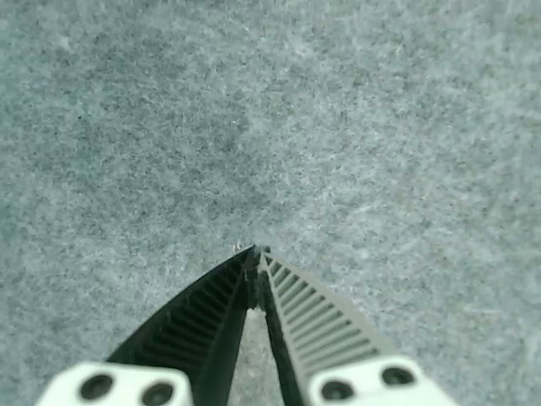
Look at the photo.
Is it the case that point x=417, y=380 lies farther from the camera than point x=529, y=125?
No.
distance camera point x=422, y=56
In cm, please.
14.0 cm.
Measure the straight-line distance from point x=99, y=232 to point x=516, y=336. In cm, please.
16.3 cm.
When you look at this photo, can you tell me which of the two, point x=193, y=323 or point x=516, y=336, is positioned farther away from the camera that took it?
Point x=516, y=336.
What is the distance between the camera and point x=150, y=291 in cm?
14.9 cm.
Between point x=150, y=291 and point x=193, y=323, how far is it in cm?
6.3 cm.
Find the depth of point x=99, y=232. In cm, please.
14.9 cm.
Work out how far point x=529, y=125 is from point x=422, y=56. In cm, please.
4.6 cm.
